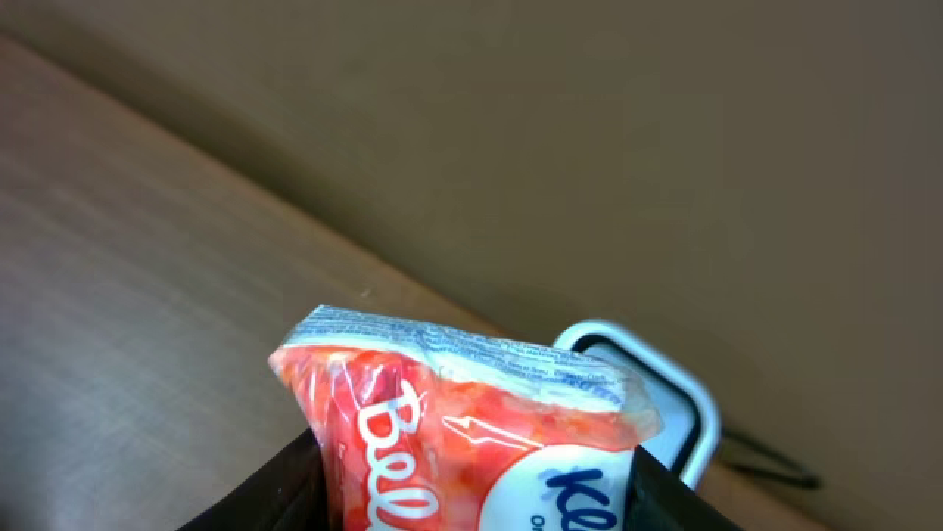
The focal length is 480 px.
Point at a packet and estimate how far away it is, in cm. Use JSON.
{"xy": [479, 429], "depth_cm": 8.4}
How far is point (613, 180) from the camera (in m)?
0.244
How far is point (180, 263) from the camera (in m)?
0.309
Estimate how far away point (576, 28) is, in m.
0.209
